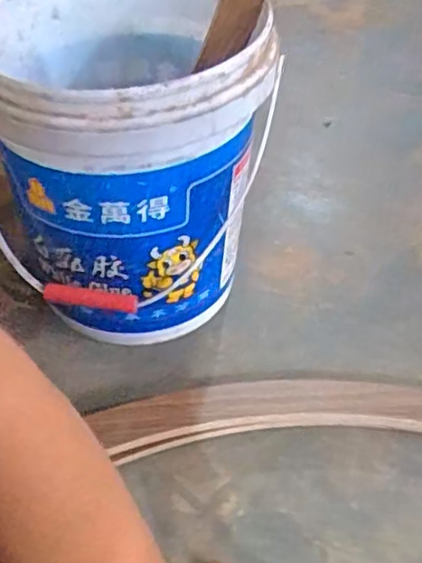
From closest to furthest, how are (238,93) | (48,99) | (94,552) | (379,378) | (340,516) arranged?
(94,552) → (48,99) → (238,93) → (340,516) → (379,378)

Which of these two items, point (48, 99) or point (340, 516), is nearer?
point (48, 99)

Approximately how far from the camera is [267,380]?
2.279 feet

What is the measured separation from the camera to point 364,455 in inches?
25.78

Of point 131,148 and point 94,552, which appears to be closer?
point 94,552

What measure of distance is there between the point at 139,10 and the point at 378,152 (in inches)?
18.54

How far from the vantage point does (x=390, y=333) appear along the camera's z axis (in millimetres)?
784

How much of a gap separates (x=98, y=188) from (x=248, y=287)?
1.029ft

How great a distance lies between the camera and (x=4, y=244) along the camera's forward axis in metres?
0.69

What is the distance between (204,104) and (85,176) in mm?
121

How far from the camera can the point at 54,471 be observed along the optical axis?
0.978 ft

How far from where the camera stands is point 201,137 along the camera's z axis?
54.4 centimetres

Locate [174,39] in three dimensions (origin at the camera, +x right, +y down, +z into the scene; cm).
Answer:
(-4.3, -27.7, 72.5)

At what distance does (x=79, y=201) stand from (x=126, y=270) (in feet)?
0.33

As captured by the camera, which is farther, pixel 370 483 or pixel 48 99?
pixel 370 483

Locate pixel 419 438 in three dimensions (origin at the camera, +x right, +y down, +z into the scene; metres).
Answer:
(0.205, 0.158, 0.663)

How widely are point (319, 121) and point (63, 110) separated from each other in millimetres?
644

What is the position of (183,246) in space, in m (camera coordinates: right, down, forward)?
(-0.029, -0.036, 0.646)

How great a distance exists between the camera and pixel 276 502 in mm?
617

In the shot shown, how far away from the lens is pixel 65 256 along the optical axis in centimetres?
65.0

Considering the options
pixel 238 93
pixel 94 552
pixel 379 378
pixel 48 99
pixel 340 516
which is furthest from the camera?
pixel 379 378

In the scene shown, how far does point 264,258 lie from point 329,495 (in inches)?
13.38

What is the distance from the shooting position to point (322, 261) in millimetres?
881
